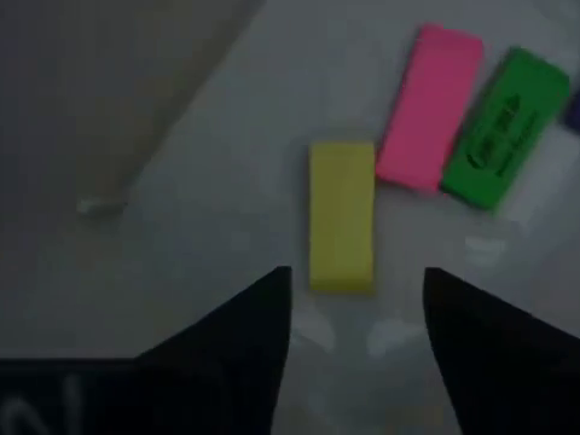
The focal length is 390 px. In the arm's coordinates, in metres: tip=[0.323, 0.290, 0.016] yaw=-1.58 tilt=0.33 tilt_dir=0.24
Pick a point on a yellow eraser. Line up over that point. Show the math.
Yellow eraser: at (342, 216)
Where the gripper would land: (366, 279)
Offset right in the picture ≈ -0.008 m
Offset up in the picture ≈ 0.020 m
Picture right, in the arm's axes = (cos(yaw), sin(yaw)) = (cos(-1.58), sin(-1.58)) = (-0.009, -1.000)
Picture up, in the arm's axes = (-sin(yaw), cos(yaw)) = (1.000, -0.009)
Move = offset right * picture right + offset up * picture up = -0.008 * (-0.009, -1.000) + 0.020 * (1.000, -0.009) = (0.020, 0.008) m
Target = tip + move = (0.323, 0.290) + (0.020, 0.008) = (0.343, 0.298) m
Distance to move = sqrt(0.020^2 + 0.008^2) = 0.022 m
Lined up before moving (within 0.02 m)? 0.022 >= 0.02, so no
